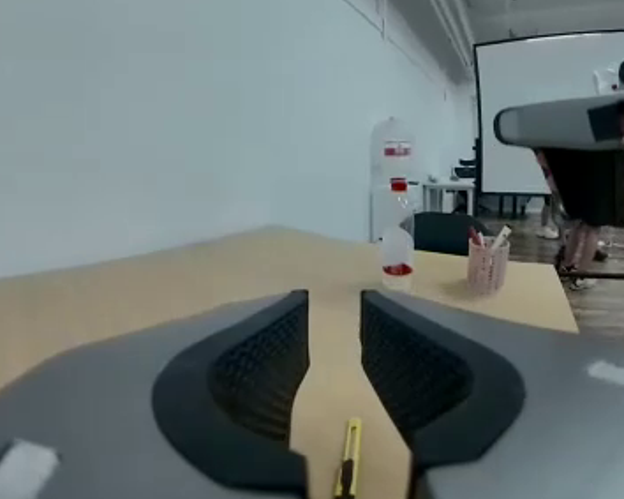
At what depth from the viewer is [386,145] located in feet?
5.213

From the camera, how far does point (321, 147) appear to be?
1285 millimetres

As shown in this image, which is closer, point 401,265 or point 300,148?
point 401,265

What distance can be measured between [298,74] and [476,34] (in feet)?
14.379

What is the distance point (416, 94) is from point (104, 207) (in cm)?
272.8

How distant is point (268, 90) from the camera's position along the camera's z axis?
95.2 centimetres

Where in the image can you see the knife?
(346, 461)

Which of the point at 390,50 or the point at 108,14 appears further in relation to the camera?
the point at 390,50

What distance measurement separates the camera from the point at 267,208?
3.612ft

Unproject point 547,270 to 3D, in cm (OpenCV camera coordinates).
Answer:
(54.5, 8.6, 51.6)

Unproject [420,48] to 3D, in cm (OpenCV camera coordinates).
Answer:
(121.8, -216.0, 221.9)

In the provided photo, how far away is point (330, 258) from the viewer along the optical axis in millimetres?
733

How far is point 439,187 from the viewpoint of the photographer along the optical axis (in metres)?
2.576

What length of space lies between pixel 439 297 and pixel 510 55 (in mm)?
1384

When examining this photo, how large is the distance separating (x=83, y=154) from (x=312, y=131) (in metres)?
0.966

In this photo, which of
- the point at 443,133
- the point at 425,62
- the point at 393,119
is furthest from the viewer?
the point at 443,133

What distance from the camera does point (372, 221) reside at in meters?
1.819

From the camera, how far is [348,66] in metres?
1.318
